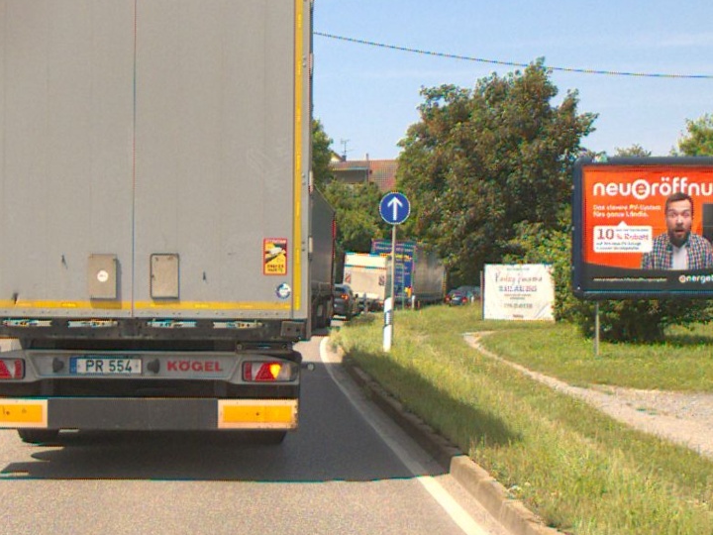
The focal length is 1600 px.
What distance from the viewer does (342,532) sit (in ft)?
30.4

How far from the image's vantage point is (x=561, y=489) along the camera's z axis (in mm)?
9892

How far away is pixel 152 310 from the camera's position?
37.2 feet

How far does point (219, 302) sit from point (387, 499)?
1.81m

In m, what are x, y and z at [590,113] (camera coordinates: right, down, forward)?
(8.23, -5.18, 57.29)

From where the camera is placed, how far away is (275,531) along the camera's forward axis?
30.7 ft

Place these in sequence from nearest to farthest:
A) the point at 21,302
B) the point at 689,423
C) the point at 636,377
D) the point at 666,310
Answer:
the point at 21,302 < the point at 689,423 < the point at 636,377 < the point at 666,310

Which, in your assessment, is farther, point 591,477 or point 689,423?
point 689,423

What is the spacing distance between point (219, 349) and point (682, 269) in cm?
2168

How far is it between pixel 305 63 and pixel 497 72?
159 ft

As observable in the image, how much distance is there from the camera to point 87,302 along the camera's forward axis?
441 inches

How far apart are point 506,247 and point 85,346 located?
4478 centimetres

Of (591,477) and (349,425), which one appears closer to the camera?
(591,477)

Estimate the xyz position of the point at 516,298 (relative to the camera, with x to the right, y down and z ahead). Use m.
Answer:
(5.22, 0.99, 53.06)

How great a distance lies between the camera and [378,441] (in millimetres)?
14479

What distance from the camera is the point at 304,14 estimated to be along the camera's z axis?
37.2 ft

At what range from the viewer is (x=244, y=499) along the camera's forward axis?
10843mm

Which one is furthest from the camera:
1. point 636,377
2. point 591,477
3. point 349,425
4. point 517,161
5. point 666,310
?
point 517,161

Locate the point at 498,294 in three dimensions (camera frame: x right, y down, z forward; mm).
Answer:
(4727, 856, 53910)

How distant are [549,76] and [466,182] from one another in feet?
15.0

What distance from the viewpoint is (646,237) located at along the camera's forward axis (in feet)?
112

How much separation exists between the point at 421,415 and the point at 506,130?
42.4 metres

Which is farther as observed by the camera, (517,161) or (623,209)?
(517,161)
